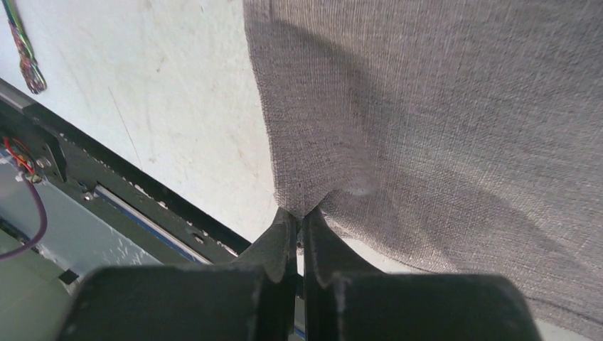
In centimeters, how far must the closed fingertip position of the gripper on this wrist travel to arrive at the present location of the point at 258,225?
9.1

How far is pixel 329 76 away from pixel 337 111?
15mm

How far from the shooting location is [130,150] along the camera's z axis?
25.4cm

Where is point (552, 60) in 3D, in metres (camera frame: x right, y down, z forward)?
(0.079, -0.035, 0.097)

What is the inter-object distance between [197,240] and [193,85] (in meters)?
0.17

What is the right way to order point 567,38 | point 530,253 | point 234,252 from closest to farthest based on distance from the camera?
point 567,38
point 530,253
point 234,252

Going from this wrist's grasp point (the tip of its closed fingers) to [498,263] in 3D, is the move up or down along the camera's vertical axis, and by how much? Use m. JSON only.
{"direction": "down", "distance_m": 0.028}

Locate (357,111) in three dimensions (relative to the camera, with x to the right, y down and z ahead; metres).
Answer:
(0.024, -0.026, 0.136)

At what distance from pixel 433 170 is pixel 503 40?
57mm

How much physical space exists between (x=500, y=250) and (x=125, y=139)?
0.27 m

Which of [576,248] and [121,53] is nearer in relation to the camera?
[576,248]

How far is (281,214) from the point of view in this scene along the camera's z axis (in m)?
0.12

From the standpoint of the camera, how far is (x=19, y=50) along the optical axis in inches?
9.23

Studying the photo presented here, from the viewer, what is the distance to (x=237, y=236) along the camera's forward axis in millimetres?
258

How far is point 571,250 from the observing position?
13.0cm

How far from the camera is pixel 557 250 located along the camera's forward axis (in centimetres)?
13.2

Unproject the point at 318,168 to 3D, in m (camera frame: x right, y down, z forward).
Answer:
(0.006, -0.001, 0.133)

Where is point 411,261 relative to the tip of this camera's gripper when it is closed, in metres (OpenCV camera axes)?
(0.061, 0.034, 0.020)

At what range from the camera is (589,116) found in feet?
0.33

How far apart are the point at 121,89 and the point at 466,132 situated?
0.21 meters

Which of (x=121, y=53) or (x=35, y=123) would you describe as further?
(x=35, y=123)

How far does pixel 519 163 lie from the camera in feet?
0.39

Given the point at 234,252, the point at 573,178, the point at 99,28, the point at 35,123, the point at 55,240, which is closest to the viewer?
the point at 573,178

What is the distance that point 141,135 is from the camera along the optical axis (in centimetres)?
23.3

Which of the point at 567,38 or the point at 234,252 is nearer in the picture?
the point at 567,38

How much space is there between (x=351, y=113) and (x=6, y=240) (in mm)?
897

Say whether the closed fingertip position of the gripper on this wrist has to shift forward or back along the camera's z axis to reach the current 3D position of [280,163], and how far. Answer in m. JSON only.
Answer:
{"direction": "back", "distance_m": 0.022}
